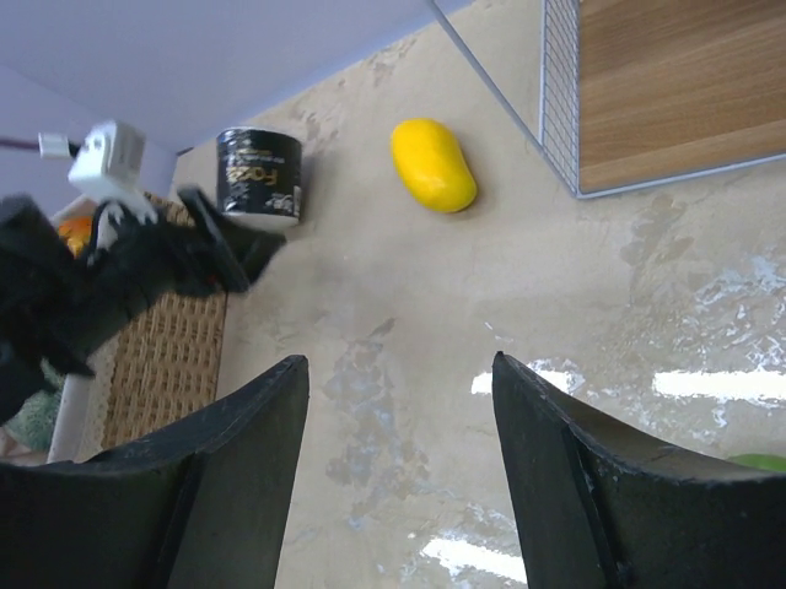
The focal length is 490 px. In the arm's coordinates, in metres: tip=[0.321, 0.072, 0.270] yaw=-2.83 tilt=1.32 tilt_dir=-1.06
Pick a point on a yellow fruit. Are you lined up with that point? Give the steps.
Yellow fruit: pixel (430, 162)
Where the gripper would land if lowered vertically: (621, 433)
Gap right in the picture ≈ -0.113 m
Gap up in the picture ≈ 0.245 m
Picture right, in the arm's axes = (cos(yaw), sin(yaw)) = (cos(-2.83), sin(-2.83)) = (-0.952, -0.307)
Picture up, in the arm's axes = (-sin(yaw), cos(yaw)) = (0.307, -0.952)
Move = gap right × picture right + gap up × picture up = -0.113 × (-0.952, -0.307) + 0.245 × (0.307, -0.952) = (0.183, -0.199) m
Goal = tip + move = (0.321, 0.072) + (0.183, -0.199) = (0.504, -0.127) m
Length of the move = √(0.183² + (-0.199)²) = 0.270 m
Lined up (within 0.02 m)? 0.270 ≥ 0.02, so no
